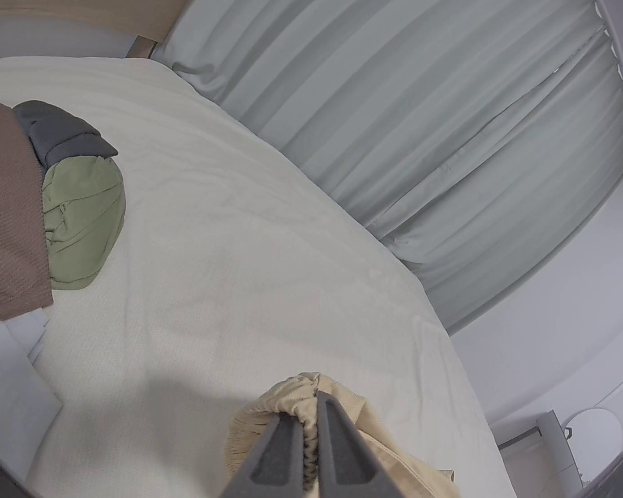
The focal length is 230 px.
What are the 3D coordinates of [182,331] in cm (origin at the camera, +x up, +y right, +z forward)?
(-7.3, -11.8, 18.5)

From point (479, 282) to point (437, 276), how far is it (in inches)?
15.25

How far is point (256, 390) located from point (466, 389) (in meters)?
0.960

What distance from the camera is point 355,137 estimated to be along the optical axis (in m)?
1.048

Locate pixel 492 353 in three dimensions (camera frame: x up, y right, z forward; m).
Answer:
(-0.789, 1.456, 1.451)

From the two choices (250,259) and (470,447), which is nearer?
(250,259)

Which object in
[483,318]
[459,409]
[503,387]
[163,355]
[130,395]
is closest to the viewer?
[130,395]

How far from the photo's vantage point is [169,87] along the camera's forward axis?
61.4 centimetres

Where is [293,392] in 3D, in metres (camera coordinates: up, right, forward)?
(-0.055, -0.007, 0.079)

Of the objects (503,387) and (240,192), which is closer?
(240,192)

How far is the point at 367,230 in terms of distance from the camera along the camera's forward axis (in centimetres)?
132.7

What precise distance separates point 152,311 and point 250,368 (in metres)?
0.109

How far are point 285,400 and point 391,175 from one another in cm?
126.4

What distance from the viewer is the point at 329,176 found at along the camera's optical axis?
1.157 metres

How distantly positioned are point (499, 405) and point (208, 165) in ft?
7.254

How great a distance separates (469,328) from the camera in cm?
171.0

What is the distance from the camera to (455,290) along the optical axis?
1.591 m

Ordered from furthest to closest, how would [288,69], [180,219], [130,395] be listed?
[288,69] → [180,219] → [130,395]

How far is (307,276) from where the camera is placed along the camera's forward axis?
1.378 ft

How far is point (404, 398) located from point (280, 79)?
1187 mm

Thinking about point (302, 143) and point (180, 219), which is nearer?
point (180, 219)

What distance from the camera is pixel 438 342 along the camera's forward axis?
0.825m

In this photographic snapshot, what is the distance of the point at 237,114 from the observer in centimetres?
95.2
